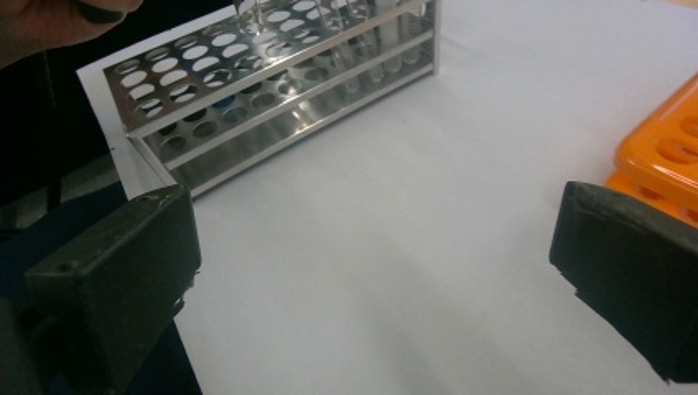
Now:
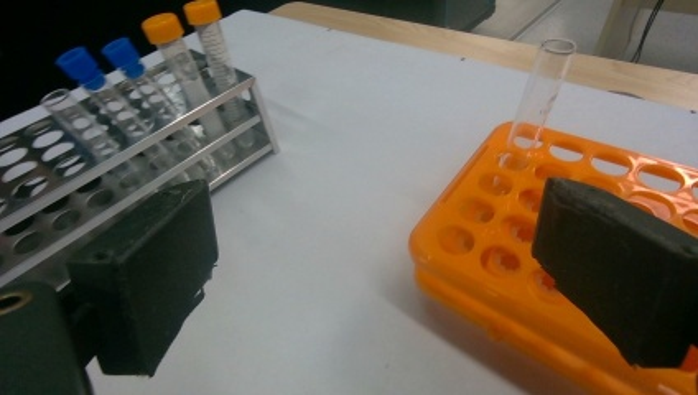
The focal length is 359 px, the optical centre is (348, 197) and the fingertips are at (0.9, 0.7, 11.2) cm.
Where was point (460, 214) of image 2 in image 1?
[681, 131]
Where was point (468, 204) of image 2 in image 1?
[689, 123]
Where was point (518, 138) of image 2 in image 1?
out of view
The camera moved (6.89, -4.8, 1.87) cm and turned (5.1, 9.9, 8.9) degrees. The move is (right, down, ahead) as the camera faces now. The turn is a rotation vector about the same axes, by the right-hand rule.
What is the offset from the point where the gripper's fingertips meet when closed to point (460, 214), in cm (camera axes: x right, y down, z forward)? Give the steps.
In image 1: (681, 131)
Lens distortion: small
Without the rotation = (681, 131) rotated by (-5.1, -9.9, -8.9) degrees = (567, 130)
Disparity in x = 567 − 460 = 107 px
Pixels from centre = 567 − 348 = 219 px
Depth = (focal length × move right − pixels from centre × move ahead) / disparity = (359 × 6.89 − 219 × 1.87) / 107 = (2473.51 − 409.53) / 107 = 2063.98 / 107 = 19.3 cm
Right of the camera = (x − centre x) × depth / focal length = (460 − 348) × 19.3 / 359 = 6.0 cm
Down from the camera = (y − centre y) × depth / focal length = (214 − 197) × 19.3 / 359 = 0.9 cm
From the fingertips = (right, down, depth) − fingertips = (6.0, 0.9, 19.3) − (0.9, 0.7, 11.2) = (5.1, 0.2, 8.1) cm
Would the fingertips close on that exact spot? no
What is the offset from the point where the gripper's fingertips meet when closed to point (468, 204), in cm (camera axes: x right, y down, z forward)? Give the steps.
In image 1: (689, 123)
Lens distortion: small
Without the rotation = (689, 123) rotated by (-5.1, -9.9, -8.9) degrees = (572, 123)
Disparity in x = 572 − 468 = 104 px
Pixels from centre = 572 − 348 = 224 px
Depth = (focal length × move right − pixels from centre × move ahead) / disparity = (359 × 6.89 − 224 × 1.87) / 104 = (2473.51 − 418.88) / 104 = 2054.63 / 104 = 19.8 cm
Right of the camera = (x − centre x) × depth / focal length = (468 − 348) × 19.8 / 359 = 6.6 cm
Down from the camera = (y − centre y) × depth / focal length = (204 − 197) × 19.8 / 359 = 0.4 cm
From the fingertips = (right, down, depth) − fingertips = (6.6, 0.4, 19.8) − (0.9, 0.7, 11.2) = (5.7, -0.3, 8.6) cm
Would the fingertips close on that exact spot? no
